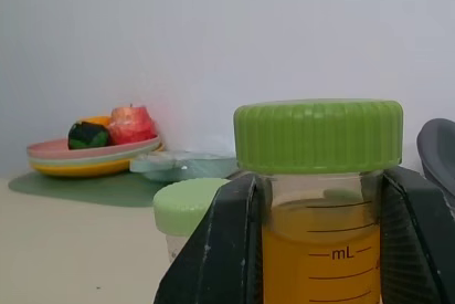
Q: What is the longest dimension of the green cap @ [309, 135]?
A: Lengthwise, the green cap @ [309, 135] comes in at around 33 mm.
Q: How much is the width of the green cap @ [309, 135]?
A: From the image, the width of the green cap @ [309, 135] is estimated at 13 mm.
